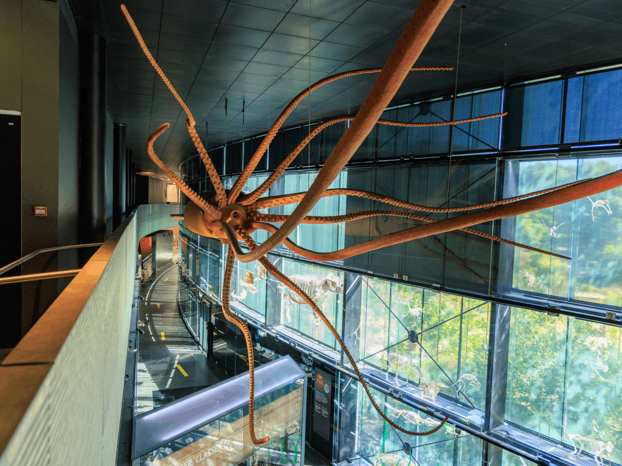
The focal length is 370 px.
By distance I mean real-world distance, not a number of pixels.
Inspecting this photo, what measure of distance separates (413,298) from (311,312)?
256 cm

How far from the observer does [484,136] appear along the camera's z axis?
479 centimetres

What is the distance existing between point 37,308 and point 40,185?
115 centimetres

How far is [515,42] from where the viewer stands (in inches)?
138

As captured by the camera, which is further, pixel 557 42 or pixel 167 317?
pixel 167 317

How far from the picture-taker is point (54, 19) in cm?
311

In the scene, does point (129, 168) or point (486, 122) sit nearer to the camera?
point (486, 122)

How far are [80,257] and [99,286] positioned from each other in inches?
88.4

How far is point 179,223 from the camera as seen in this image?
56.5ft

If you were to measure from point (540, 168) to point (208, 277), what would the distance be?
396 inches

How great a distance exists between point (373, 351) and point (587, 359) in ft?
10.3

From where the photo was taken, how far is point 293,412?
609 centimetres

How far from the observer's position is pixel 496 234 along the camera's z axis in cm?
466

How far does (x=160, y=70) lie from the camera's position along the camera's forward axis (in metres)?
0.97

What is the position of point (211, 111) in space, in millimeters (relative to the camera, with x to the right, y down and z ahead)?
(-1852, -2279, 6936)

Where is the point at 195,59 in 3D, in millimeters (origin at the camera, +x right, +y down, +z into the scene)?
(-1358, -2044, 4370)

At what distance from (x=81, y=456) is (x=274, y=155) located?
8.34 metres

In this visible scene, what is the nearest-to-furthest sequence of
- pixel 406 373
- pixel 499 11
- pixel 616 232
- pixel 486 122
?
pixel 499 11
pixel 616 232
pixel 486 122
pixel 406 373

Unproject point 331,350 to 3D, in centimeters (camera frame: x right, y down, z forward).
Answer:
(39, 230, 720)

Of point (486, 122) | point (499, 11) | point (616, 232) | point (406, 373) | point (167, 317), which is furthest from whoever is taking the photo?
point (167, 317)

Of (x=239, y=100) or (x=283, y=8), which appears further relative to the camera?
(x=239, y=100)

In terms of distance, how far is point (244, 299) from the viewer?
9.96 meters

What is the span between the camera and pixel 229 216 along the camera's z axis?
118 cm
